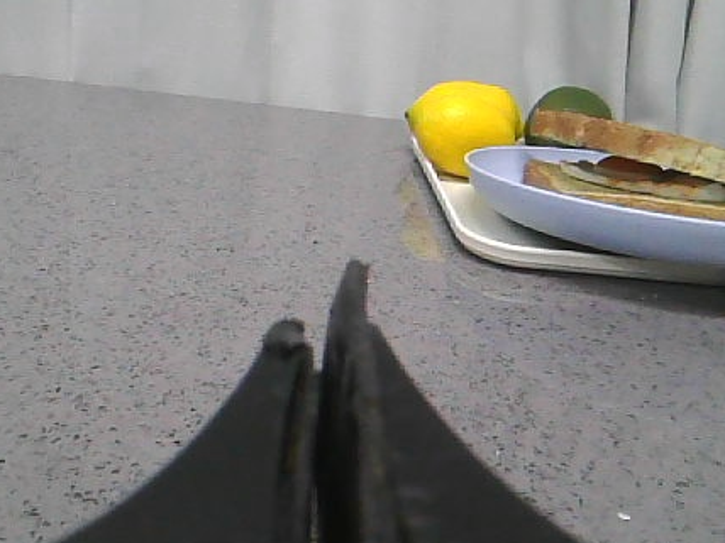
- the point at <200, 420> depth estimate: 29.7 cm
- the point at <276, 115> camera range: 74.3 cm
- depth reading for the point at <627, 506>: 28.5 cm
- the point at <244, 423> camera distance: 9.0 cm
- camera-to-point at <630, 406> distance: 34.3 cm
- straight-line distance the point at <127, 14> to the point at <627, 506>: 62.6 cm
